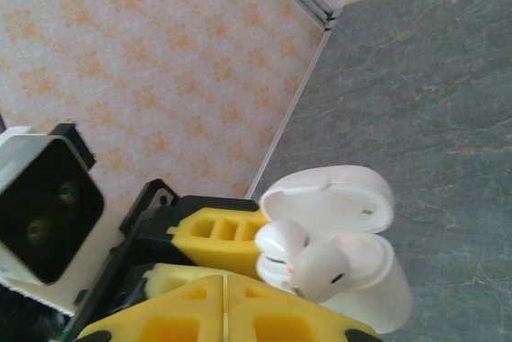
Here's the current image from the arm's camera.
[request] Work out how much the end effector should move sideways and vertically to point at the lid located at x=347, y=198. Report lengths in cm.
[reply] 4 cm right / 2 cm up
[request] From the fingertips, how far forward (along the gripper axis) is the lid located at x=347, y=198, in cm?
[reply] 2 cm
